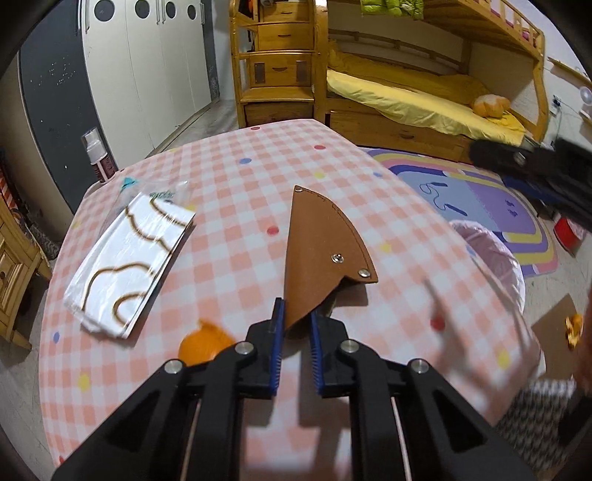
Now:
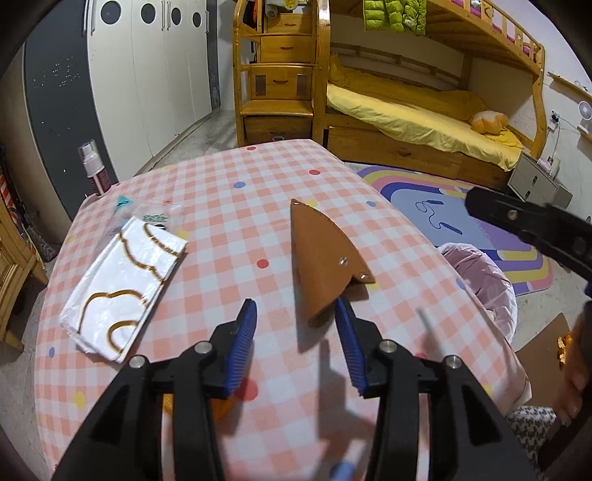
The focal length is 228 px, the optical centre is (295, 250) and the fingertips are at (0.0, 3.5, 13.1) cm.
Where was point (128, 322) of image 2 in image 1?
[135, 294]
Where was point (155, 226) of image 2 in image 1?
[162, 201]
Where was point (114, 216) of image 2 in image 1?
[119, 197]
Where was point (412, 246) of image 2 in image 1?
[421, 214]
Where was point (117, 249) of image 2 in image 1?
[124, 224]
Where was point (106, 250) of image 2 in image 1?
[112, 226]
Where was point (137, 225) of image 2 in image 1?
[144, 200]
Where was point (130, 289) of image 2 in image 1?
[137, 261]
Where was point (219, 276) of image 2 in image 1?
[228, 244]
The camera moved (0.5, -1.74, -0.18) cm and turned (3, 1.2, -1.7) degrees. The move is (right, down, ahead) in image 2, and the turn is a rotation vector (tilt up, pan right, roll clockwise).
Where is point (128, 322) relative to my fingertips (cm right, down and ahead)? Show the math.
Same point in image 1: (135, 294)
Lens distortion: too large to triangulate
Depth: about 12.3 cm
Right of the camera: about -11.7 cm
Down from the camera: about 5.1 cm
Offset = (right, down, depth) - fingertips = (-11.7, 5.1, 12.3) - (0.0, 3.5, 13.1) = (-11.7, 1.6, -0.8) cm
Between the fingers? no
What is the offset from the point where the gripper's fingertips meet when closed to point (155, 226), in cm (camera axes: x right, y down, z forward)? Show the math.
Same point in image 1: (162, 201)
Lens distortion: too large to triangulate
Depth: about 19.3 cm
Right of the camera: about -13.6 cm
Down from the camera: about -2.3 cm
Offset = (right, down, depth) - fingertips = (-13.6, -2.3, 19.3) - (0.0, 3.5, 13.1) = (-13.6, -5.8, 6.2) cm
Between the fingers? no
